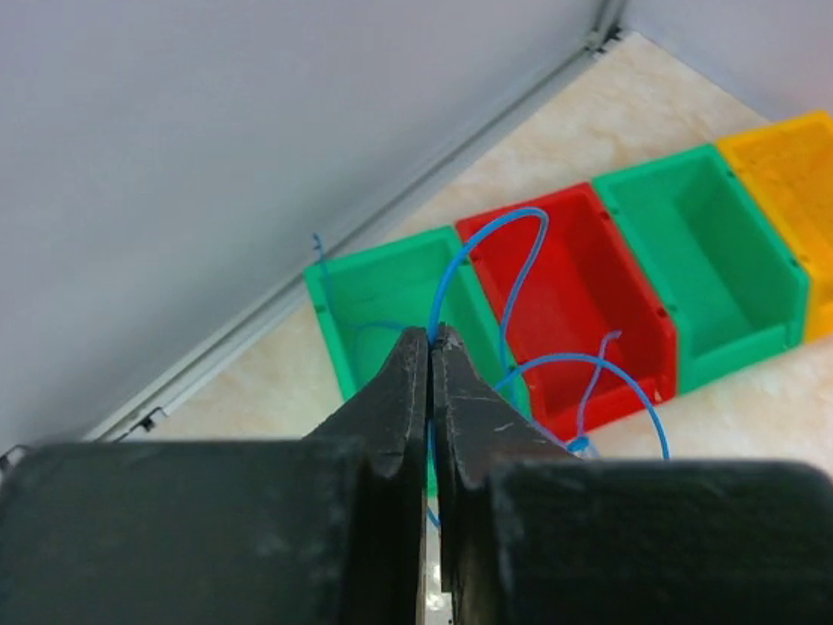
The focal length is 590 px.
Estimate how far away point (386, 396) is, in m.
0.10
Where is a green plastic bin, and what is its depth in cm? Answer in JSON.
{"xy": [729, 280], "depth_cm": 51.4}
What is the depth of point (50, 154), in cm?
29.6
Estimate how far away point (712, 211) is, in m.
0.51
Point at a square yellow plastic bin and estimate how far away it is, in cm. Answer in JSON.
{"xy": [802, 169], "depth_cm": 54.1}
